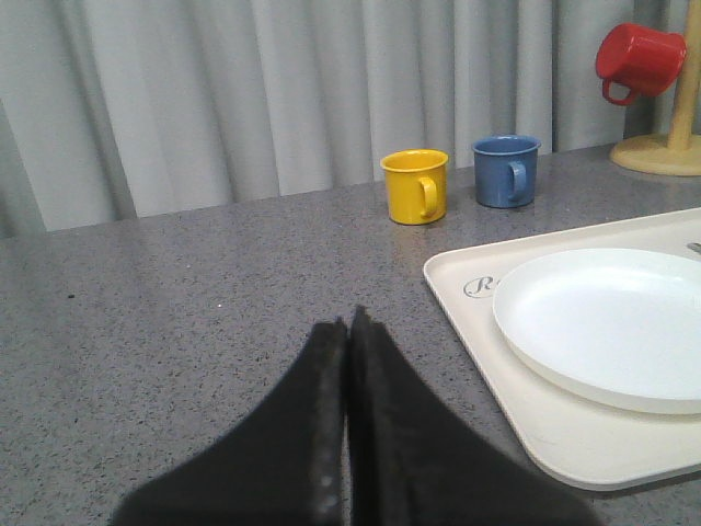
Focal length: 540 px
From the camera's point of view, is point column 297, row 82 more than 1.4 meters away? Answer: No.
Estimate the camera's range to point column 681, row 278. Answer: ~43.0 centimeters.
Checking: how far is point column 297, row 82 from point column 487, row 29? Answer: ~26.8 centimeters.
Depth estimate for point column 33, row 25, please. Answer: ~64.3 centimeters.
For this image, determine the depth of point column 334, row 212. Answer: ~69.3 centimeters.
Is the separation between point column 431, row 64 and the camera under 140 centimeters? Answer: Yes.
